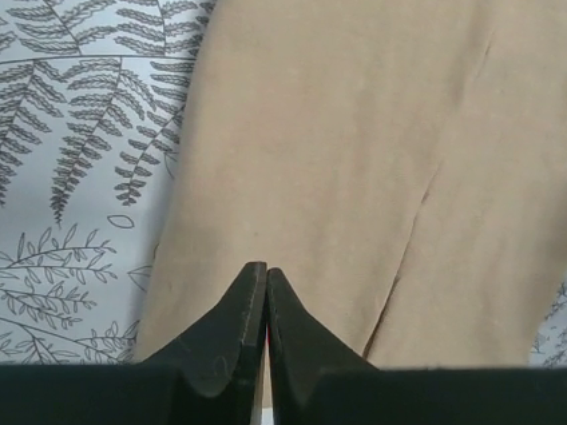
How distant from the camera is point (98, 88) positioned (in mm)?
156

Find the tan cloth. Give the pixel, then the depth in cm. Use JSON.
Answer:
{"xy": [425, 90], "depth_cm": 20.4}

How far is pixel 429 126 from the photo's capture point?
212mm

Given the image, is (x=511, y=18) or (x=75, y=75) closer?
(x=75, y=75)

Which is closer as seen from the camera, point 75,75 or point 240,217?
point 75,75

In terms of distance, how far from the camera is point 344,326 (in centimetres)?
23.7

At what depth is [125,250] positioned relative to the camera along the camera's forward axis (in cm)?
18.1

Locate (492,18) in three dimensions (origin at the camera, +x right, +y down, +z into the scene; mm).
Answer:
(82, -76, 206)

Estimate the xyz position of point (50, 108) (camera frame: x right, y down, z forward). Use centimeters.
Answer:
(-6.9, -3.1, 15.3)

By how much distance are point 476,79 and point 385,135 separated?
0.046 meters

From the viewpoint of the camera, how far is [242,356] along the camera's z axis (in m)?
0.083

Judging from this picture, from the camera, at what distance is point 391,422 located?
31 millimetres

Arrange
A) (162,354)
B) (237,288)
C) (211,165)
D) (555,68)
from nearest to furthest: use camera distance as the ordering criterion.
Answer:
(162,354)
(237,288)
(211,165)
(555,68)

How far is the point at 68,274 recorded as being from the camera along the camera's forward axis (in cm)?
17.6

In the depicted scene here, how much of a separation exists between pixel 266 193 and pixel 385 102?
0.056 meters

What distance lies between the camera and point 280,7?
0.167 m

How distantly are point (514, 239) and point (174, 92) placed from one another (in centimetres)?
19.1

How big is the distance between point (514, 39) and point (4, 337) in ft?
0.735
